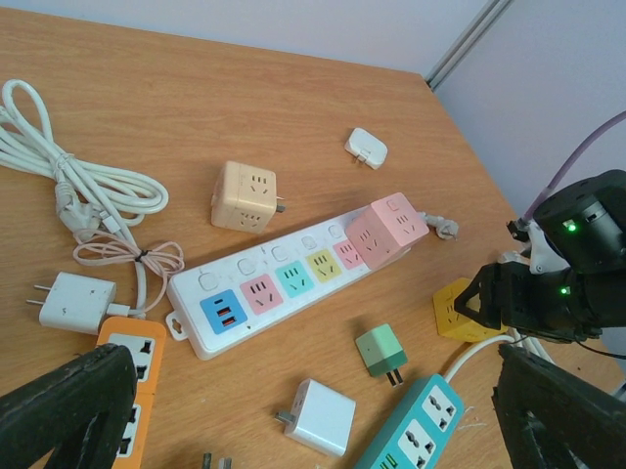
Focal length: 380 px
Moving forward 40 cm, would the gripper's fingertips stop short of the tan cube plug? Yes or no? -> No
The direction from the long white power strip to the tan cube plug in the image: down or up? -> Up
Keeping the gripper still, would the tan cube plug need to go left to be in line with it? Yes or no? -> No
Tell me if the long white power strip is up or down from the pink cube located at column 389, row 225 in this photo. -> Down
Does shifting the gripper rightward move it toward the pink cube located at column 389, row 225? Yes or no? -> Yes
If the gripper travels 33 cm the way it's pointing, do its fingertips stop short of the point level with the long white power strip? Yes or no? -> No
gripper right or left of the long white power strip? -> Right
